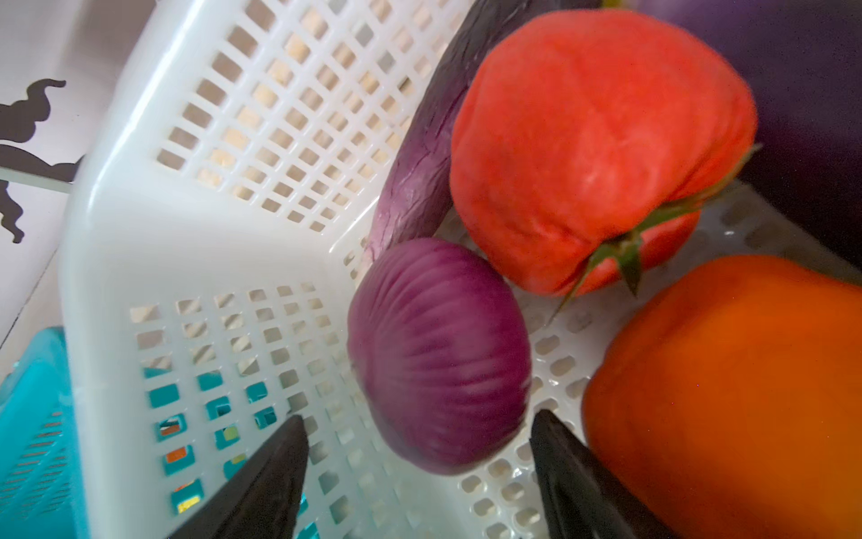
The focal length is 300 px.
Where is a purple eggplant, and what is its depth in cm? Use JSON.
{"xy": [420, 163], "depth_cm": 12.4}
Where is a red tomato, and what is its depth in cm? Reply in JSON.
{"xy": [596, 149], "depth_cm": 6.2}
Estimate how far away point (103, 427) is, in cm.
9.2
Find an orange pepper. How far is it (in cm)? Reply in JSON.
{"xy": [727, 397], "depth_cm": 6.2}
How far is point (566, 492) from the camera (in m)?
0.079
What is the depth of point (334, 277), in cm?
18.0
